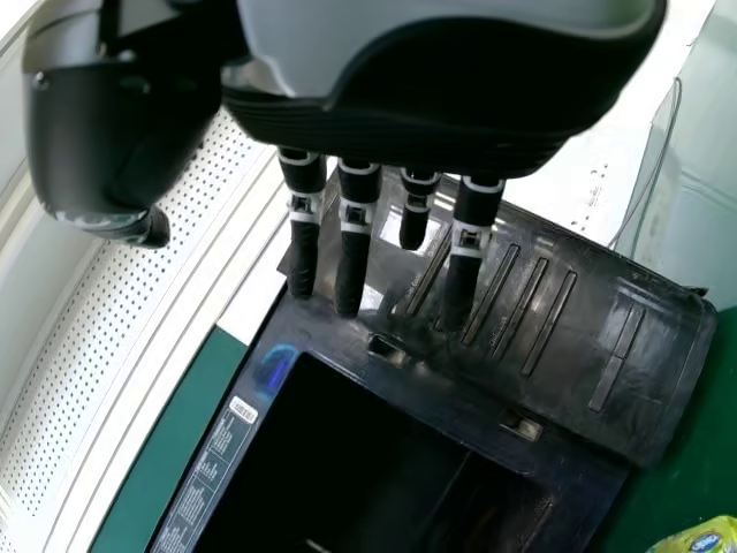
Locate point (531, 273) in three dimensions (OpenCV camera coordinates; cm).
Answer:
(8.7, 1.5, 24.2)

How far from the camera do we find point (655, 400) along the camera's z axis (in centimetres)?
20.6

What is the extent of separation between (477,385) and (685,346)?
0.435ft

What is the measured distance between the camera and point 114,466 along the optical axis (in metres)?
0.68

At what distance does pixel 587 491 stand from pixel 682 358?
3.94 inches

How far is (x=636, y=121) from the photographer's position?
0.74 m

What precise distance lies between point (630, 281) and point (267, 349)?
24.0 cm

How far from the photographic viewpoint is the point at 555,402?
0.724ft

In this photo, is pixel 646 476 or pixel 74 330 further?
pixel 74 330

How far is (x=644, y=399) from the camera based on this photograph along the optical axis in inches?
8.20

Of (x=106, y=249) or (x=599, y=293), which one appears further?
(x=106, y=249)

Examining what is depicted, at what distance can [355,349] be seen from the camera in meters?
0.27

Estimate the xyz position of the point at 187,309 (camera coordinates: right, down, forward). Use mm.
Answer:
(-400, 122, 789)

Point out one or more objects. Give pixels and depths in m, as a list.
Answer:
- packet (701, 537): 0.084 m

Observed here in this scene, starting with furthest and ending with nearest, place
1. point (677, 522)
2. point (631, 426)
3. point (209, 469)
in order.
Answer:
point (209, 469)
point (631, 426)
point (677, 522)

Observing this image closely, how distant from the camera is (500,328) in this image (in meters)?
0.24

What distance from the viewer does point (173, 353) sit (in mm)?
756

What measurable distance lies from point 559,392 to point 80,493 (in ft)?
3.21
